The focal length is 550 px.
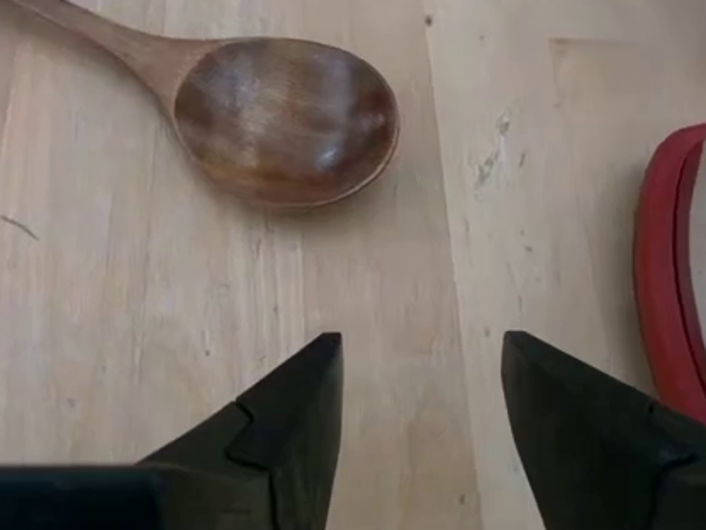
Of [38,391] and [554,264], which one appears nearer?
[38,391]

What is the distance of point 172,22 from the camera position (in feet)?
0.631

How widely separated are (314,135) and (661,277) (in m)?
0.107

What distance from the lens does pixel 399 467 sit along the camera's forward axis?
15.3cm

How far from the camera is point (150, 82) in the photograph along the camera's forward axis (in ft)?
0.575

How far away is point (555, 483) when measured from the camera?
8.2 centimetres

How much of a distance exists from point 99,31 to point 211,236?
8.0 cm

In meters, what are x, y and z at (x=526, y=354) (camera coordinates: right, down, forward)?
(0.030, 0.015, 0.093)

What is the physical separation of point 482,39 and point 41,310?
0.172 m

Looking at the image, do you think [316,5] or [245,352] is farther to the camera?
[316,5]

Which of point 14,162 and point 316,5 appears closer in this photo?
point 14,162

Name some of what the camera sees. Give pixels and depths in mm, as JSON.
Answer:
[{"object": "brown wooden spoon", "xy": [272, 118], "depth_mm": 163}]

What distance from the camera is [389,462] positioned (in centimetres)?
15.4

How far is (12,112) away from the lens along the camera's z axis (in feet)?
0.582

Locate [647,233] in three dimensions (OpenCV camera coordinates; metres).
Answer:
(0.088, -0.009, 0.160)

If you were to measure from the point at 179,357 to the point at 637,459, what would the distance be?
127 mm

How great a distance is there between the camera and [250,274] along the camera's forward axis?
167mm

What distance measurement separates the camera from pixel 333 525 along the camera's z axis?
0.485 ft
